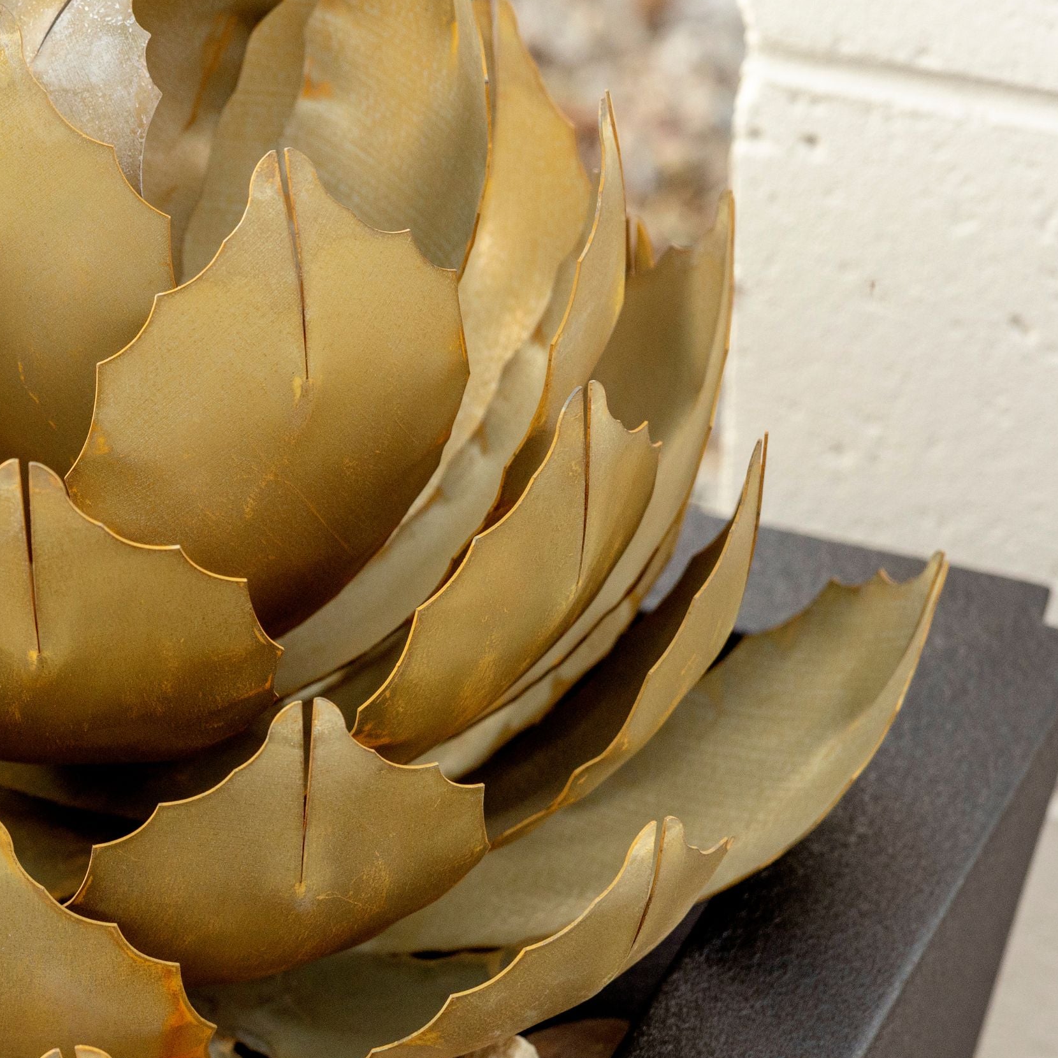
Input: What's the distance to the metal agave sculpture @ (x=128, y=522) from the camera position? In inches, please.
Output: Approximately 38.9 in.
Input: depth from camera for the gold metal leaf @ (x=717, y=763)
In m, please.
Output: Approximately 1.104 m.
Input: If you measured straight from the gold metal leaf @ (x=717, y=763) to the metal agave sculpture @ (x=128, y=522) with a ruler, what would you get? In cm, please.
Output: Approximately 20.8 cm.
